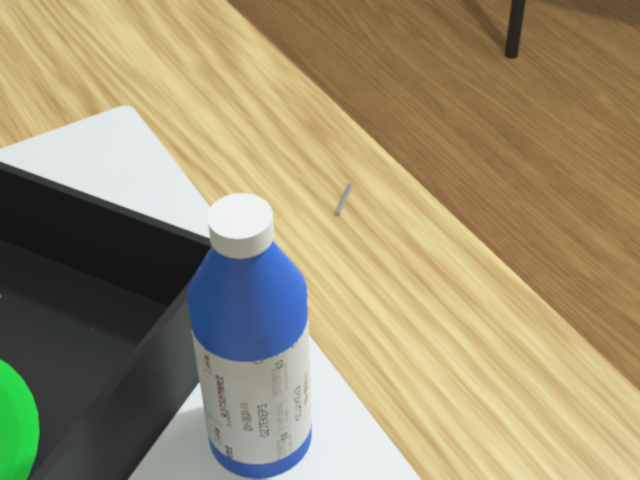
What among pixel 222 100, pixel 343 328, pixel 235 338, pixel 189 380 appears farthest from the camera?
pixel 222 100

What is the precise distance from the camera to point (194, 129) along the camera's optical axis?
2.665 feet

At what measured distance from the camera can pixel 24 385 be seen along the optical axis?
0.617 m

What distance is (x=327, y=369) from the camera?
0.646 m

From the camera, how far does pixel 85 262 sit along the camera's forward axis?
693mm

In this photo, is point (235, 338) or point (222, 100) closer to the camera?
point (235, 338)

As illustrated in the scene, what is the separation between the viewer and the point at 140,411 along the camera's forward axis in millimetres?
580

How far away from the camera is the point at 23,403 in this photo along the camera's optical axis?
609 millimetres

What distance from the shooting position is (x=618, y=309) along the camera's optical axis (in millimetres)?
1729

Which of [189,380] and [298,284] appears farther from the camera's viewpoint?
[189,380]

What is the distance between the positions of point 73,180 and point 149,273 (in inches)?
5.63

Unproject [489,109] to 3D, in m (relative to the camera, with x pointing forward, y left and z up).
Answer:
(2.102, -0.335, 0.258)

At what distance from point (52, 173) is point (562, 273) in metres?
1.181

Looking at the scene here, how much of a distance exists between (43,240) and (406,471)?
0.284 m

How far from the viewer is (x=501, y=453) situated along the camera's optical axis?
603mm

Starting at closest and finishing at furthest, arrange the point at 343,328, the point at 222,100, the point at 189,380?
the point at 189,380 → the point at 343,328 → the point at 222,100

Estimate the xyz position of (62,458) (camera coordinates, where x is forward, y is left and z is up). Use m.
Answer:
(0.518, 0.125, -0.106)

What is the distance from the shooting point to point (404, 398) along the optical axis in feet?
2.072

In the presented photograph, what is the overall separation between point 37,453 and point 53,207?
156 millimetres

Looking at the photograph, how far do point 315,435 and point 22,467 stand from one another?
0.535 ft

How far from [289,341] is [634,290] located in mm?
1348

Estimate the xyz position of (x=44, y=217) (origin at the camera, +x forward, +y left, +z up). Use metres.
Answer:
(0.680, 0.176, 0.014)

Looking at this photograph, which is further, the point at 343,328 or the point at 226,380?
the point at 343,328
